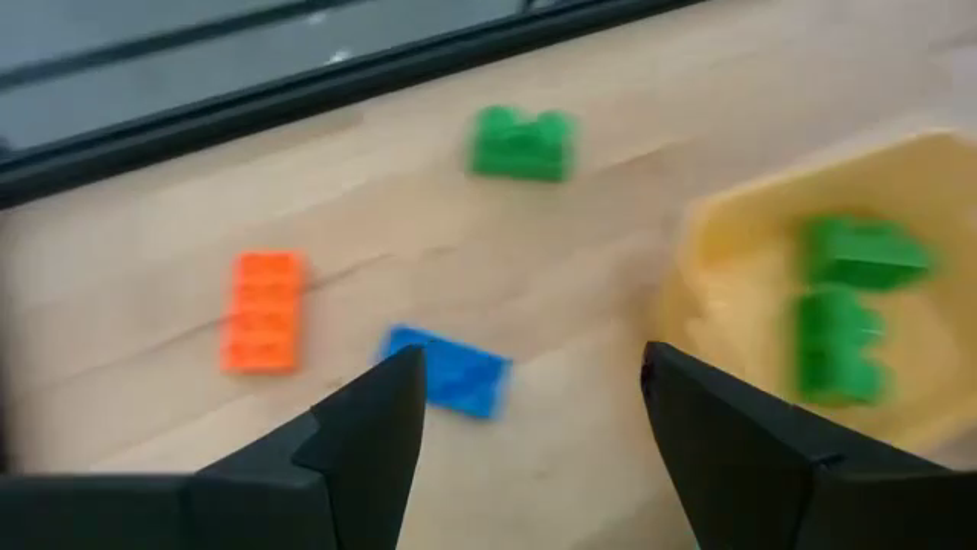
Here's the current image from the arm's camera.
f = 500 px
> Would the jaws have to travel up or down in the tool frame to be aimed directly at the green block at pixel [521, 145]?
Up
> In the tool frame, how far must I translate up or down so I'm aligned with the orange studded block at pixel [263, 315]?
Down by 5.1 centimeters
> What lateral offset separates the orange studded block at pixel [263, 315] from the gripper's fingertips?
Left by 13.2 centimeters
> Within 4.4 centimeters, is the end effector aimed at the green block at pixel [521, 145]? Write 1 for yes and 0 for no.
1
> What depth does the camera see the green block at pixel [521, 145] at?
30.6 centimeters
